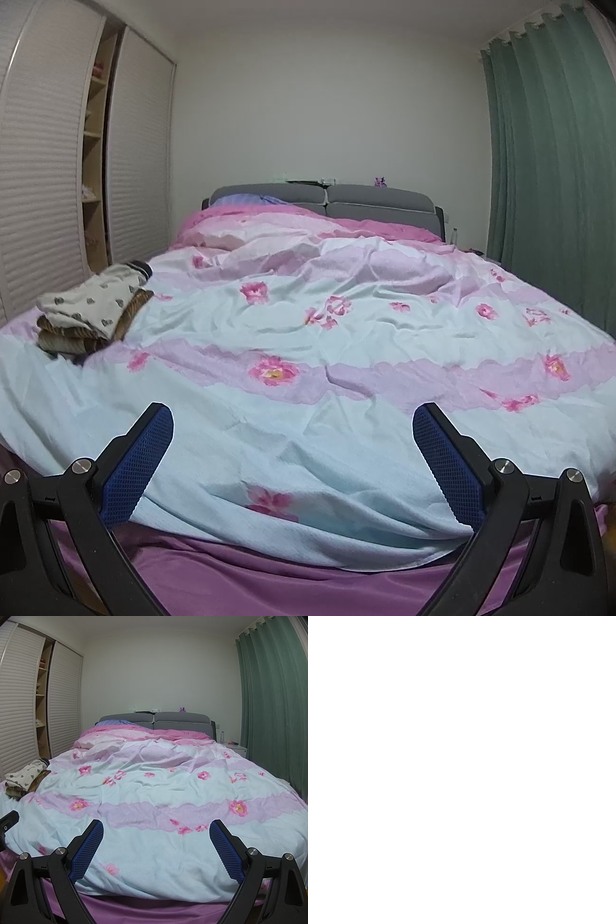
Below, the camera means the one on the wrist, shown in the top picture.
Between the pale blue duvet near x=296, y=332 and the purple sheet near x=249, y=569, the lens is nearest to the purple sheet.
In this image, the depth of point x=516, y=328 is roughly 22.0 inches.
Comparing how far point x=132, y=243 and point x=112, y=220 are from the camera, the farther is point x=132, y=243.
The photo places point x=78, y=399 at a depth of 12.2 inches.
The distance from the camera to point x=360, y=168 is 88.9 inches.
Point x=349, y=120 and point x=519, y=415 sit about 99.4 inches from each other.
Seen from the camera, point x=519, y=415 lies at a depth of 12.4 inches.
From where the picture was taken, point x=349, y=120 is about 83.5 inches away.
